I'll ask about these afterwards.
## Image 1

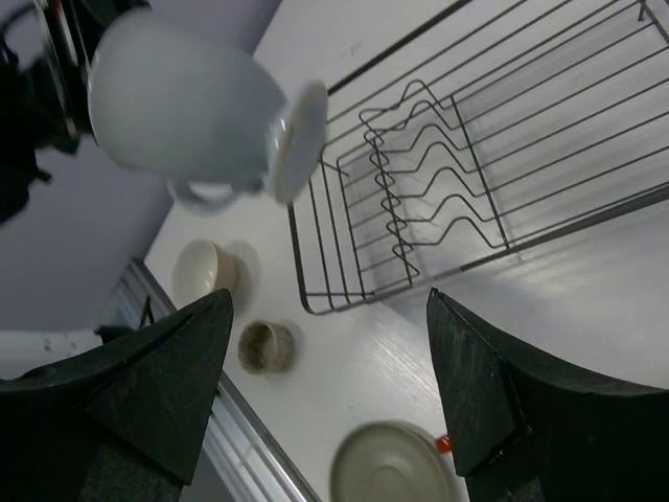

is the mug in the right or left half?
Left

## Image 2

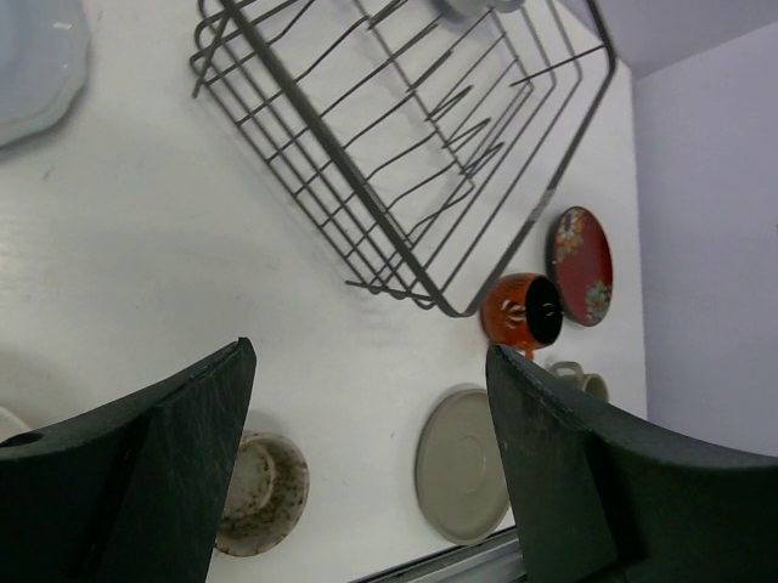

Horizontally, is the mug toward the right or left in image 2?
Right

